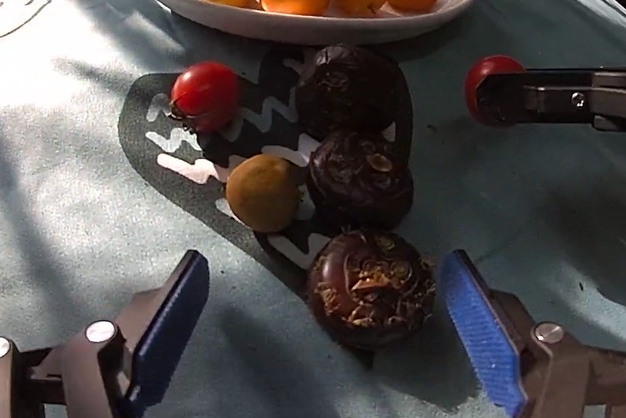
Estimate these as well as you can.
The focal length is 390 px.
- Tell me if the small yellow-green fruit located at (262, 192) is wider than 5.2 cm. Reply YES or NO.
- NO
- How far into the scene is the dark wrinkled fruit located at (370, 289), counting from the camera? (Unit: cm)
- Maybe 11.3 cm.
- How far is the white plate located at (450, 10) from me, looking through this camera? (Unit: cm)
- Roughly 19.9 cm from the viewpoint.
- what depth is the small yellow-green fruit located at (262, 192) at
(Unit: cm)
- 13.4 cm, roughly.
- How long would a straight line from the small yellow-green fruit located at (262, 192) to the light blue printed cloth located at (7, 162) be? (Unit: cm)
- Best guess: 13.2 cm.
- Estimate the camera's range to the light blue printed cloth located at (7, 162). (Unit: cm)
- That's 14.2 cm.
